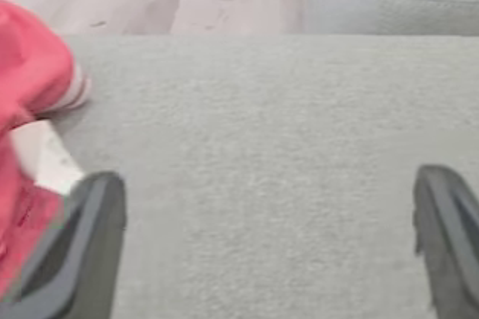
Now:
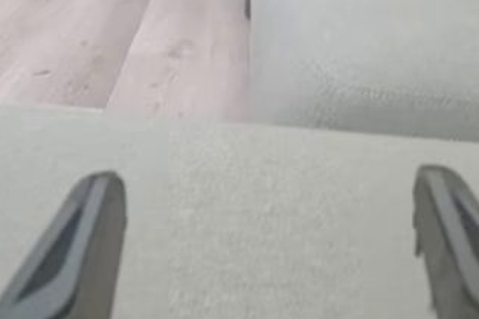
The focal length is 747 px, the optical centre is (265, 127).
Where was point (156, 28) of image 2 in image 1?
out of view
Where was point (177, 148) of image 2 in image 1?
[243, 55]
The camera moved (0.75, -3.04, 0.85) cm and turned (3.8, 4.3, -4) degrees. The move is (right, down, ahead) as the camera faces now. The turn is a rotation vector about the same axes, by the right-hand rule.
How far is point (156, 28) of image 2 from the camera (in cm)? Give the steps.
Same point in image 1: out of view, so can't triangulate
Depth ≈ 186.8 cm
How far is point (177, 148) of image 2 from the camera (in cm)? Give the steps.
Same point in image 1: (243, 55)
Lens distortion: small
With the camera's turn undone = (243, 55) rotated by (-3.8, -4.3, 4) degrees = (190, 101)
Shift in y = 101 − 148 = -47 px
Pixels from centre = 101 − 127 = -26 px
Depth = (focal length × move down − pixels from centre × move ahead) ÷ shift = (747 × (-3.04) − (-26) × 0.85) ÷ (-47) = (-2270.88 − (-22.1)) ÷ (-47) = -2248.78 ÷ (-47) = 47.8 cm
